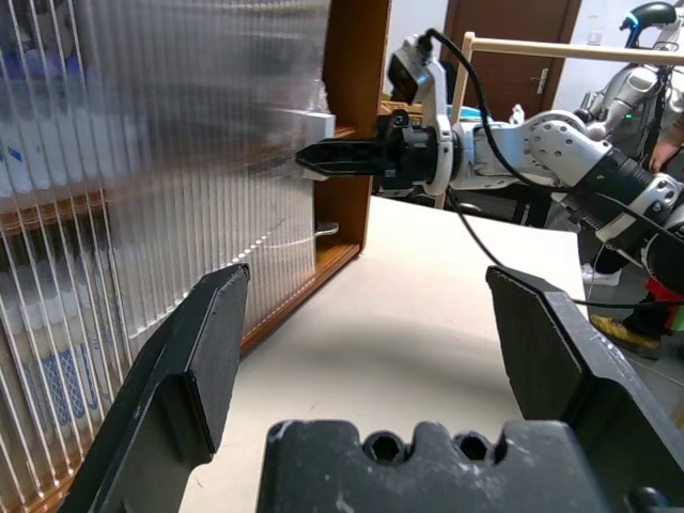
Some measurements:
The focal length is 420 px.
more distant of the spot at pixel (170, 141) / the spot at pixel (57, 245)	spot at pixel (170, 141)
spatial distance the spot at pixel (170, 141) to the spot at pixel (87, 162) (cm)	5.2
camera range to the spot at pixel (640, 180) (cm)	32.4
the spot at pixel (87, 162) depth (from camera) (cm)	20.2
